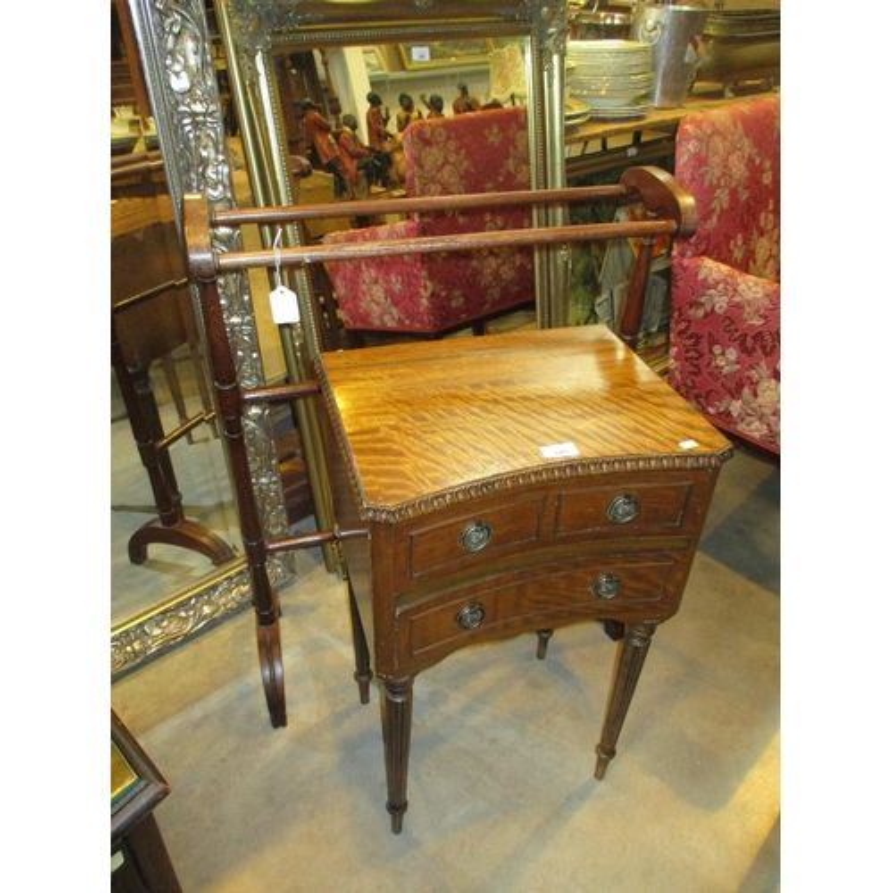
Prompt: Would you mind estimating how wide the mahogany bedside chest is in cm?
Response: 48.0 centimeters

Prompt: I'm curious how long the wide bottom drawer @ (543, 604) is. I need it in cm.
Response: 38.6 centimeters

